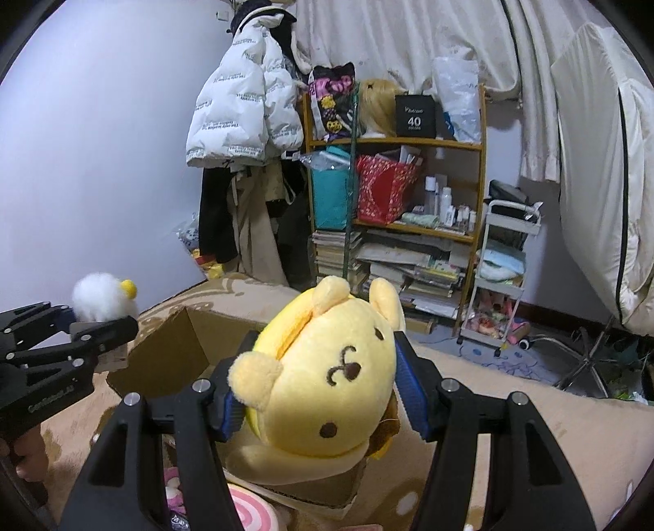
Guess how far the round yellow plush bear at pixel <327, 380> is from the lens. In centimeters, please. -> Roughly 8.0 cm.
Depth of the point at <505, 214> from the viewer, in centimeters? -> 63.3 cm.
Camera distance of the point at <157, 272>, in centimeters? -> Roughly 107.4 cm.
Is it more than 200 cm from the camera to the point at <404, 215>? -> No.
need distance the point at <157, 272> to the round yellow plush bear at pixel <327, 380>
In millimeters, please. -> Looks like 1311 mm.
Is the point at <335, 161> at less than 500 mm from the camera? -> No.
